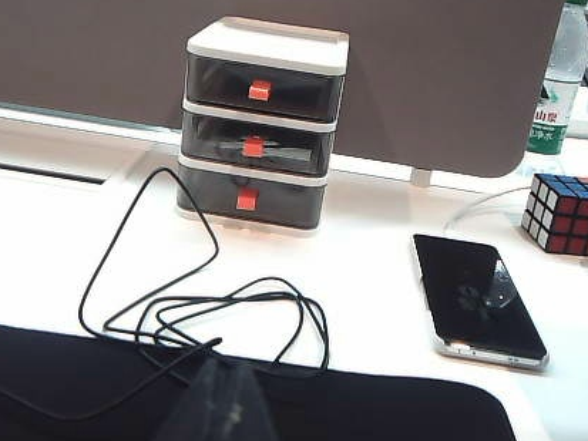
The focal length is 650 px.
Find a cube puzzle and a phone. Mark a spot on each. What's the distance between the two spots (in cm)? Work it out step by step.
Cube puzzle: at (564, 218), depth ≈ 60.1 cm
Phone: at (483, 323), depth ≈ 46.5 cm
Gap across the image ≈ 12.9 cm
Depth gap = 60.1 − 46.5 = 13.6 cm
Total distance = √(gap across the image² + depth gap²) = √(12.9² + 13.6²) = 18.7 cm
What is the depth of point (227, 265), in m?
0.513
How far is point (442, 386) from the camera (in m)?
0.402
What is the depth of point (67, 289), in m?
0.453
